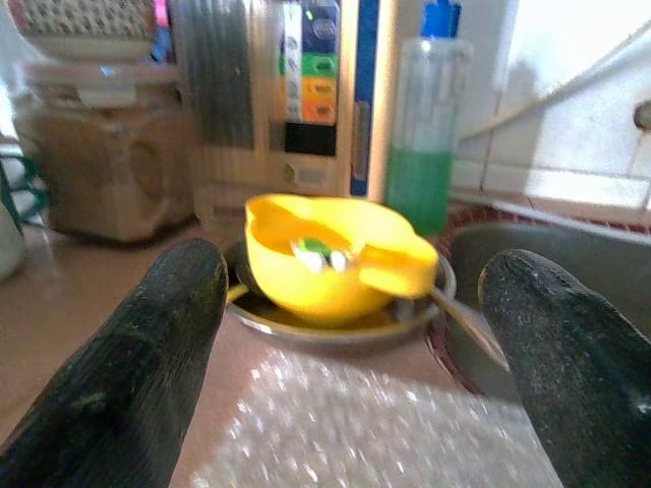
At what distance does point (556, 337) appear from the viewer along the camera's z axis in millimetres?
73

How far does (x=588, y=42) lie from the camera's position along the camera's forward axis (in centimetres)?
45.4

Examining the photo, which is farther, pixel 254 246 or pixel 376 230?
pixel 376 230

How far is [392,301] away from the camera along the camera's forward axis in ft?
0.814

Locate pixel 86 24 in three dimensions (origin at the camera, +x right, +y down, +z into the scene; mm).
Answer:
(-173, -154, 289)

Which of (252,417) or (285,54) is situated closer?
(252,417)

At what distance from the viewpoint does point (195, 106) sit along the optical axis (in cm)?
35.6

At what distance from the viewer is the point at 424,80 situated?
0.341 metres

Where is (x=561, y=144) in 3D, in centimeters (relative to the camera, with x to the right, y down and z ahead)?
(28.3, -11.9, 49.8)

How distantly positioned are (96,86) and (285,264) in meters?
0.205

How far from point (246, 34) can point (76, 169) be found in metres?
0.175

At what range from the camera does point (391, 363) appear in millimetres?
229

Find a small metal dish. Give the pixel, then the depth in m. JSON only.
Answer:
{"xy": [407, 316], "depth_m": 0.247}

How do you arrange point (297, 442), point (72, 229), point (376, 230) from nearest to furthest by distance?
point (297, 442)
point (376, 230)
point (72, 229)

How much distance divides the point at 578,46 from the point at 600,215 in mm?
193

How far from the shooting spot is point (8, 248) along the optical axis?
292 millimetres

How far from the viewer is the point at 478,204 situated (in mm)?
484

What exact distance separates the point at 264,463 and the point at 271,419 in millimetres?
21
